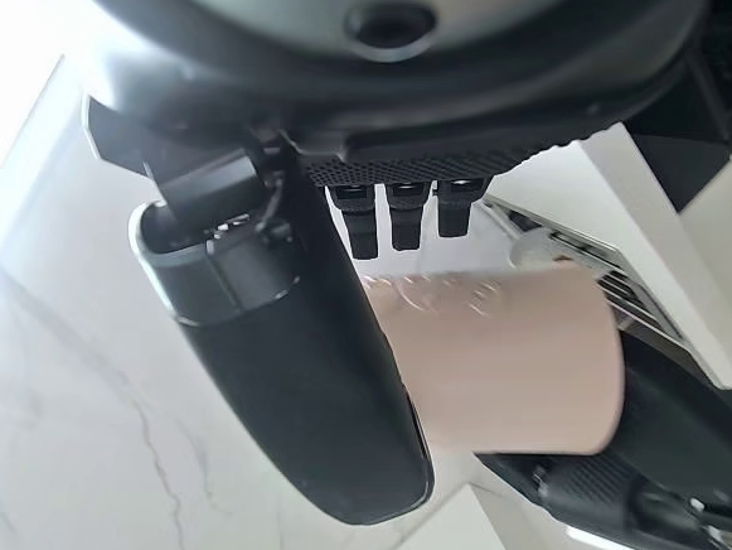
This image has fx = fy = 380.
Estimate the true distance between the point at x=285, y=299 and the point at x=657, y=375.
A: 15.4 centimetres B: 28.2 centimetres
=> A
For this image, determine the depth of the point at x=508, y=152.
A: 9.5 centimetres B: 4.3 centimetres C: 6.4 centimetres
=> C
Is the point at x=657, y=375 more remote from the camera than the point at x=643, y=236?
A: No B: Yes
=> A
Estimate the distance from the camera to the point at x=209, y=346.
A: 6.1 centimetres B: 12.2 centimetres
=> A
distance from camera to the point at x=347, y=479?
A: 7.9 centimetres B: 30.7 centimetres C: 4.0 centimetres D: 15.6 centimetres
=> A
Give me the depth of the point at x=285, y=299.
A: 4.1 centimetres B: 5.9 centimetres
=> B
